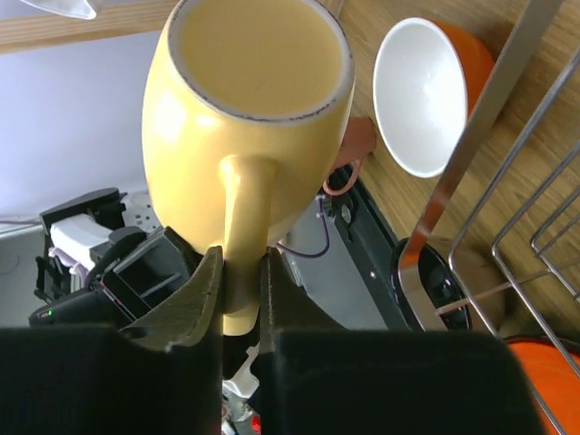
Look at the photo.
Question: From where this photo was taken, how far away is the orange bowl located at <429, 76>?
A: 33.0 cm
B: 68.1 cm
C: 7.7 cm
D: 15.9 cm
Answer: A

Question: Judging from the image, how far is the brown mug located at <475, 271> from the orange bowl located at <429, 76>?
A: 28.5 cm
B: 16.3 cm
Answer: B

